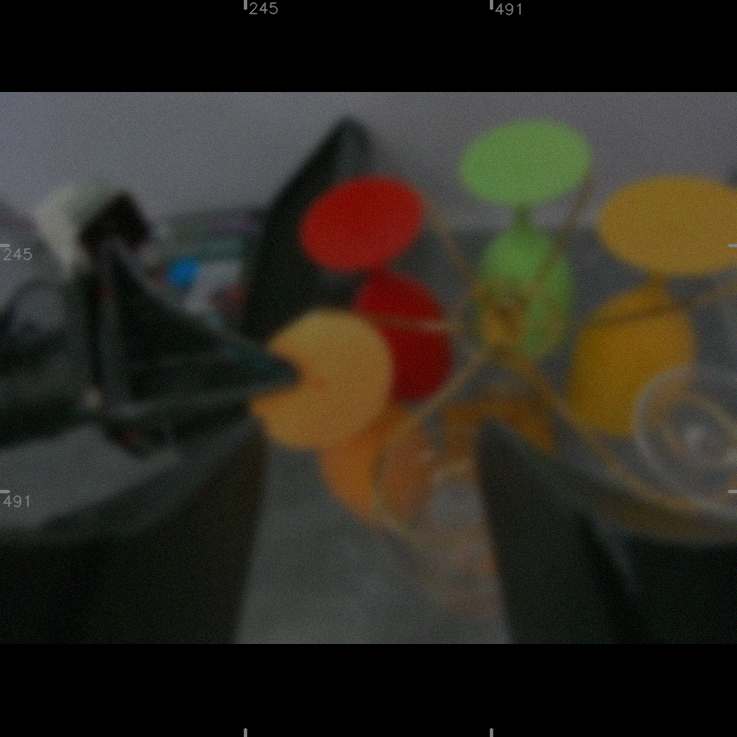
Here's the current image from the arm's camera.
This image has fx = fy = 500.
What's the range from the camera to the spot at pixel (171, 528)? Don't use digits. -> eight centimetres
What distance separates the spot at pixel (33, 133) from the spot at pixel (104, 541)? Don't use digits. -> ninety-four centimetres
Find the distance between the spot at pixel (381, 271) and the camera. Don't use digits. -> thirty-five centimetres
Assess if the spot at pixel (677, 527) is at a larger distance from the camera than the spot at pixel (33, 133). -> no
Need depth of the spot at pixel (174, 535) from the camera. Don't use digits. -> eight centimetres
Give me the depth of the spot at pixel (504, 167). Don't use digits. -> thirty centimetres
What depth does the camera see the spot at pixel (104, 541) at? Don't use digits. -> six centimetres
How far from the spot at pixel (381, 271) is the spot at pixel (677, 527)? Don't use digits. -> thirty centimetres
